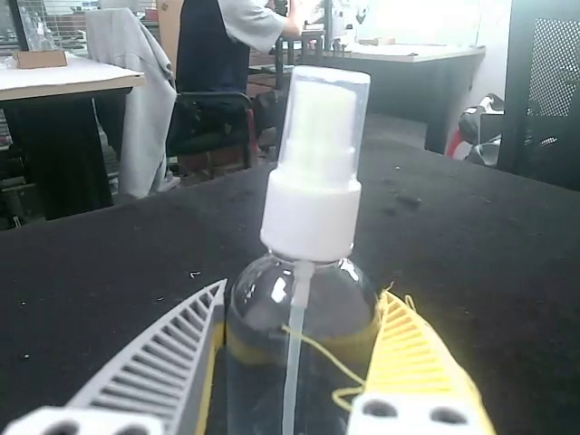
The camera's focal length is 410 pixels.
distance from camera to pixel [438, 217] ... 335 millimetres
farther of pixel [62, 53] and pixel [27, 365] ... pixel [62, 53]
more distant of pixel [258, 201] / pixel [468, 21] ... pixel [468, 21]
pixel [438, 217] distance from pixel [62, 53] ... 1624 millimetres
pixel [513, 362] depth from viewpoint ... 202 millimetres
camera-to-pixel [569, 259] distance ... 280 millimetres
direct distance pixel [468, 21]–pixel [258, 201] ... 2212 millimetres
